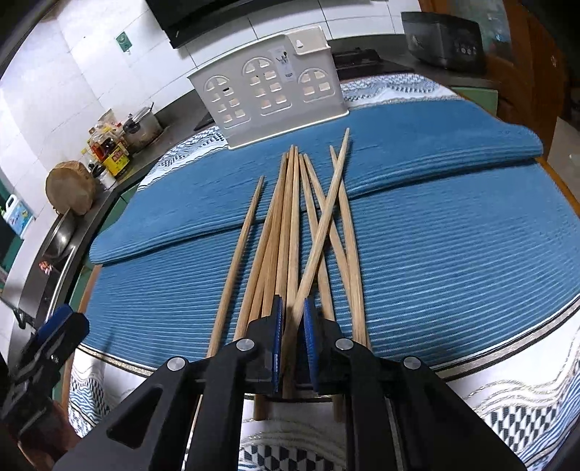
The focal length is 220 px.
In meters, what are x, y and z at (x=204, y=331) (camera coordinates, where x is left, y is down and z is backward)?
(0.066, 0.066, -0.157)

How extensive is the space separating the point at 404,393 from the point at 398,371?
10 mm

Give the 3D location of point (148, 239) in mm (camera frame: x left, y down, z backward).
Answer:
(175, -9, -239)

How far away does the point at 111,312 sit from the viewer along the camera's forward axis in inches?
8.36

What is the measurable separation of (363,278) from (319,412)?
88 mm

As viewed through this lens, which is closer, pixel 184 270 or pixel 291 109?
pixel 184 270

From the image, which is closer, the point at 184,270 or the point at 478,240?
the point at 478,240

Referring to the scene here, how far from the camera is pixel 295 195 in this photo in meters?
0.19

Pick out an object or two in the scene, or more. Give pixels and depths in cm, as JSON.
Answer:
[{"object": "blue ribbed mat", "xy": [435, 254], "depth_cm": 12.9}, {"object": "white plastic utensil holder", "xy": [268, 91], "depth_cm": 24.1}]

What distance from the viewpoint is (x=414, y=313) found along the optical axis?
115mm

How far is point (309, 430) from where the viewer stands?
9.4cm

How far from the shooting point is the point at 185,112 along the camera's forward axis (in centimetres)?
93.3

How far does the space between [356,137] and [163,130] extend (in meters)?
1.15

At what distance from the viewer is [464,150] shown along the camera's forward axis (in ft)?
0.49

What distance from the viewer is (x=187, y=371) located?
0.202ft

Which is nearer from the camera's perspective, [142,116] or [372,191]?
[372,191]

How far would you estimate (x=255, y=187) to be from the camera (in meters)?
0.23

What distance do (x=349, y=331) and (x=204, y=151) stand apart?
0.38m
